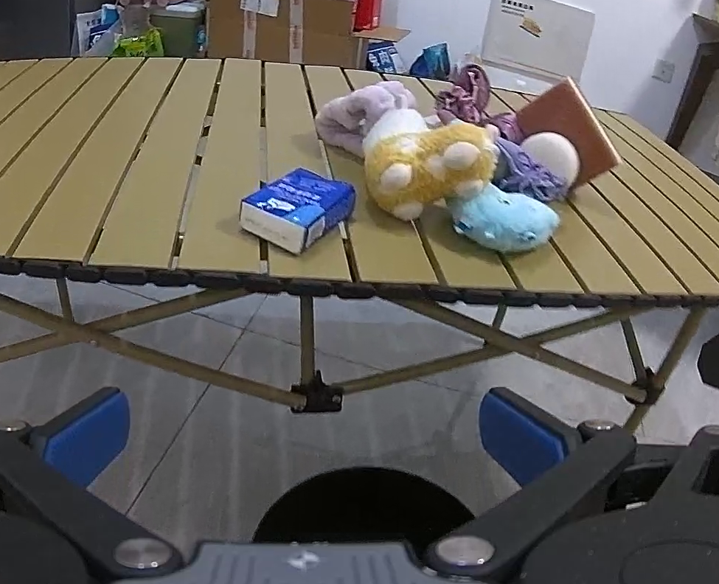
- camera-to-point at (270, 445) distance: 81.7 cm
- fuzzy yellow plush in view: yes
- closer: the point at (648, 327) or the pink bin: no pink bin visible
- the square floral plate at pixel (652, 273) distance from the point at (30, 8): no square floral plate in this image
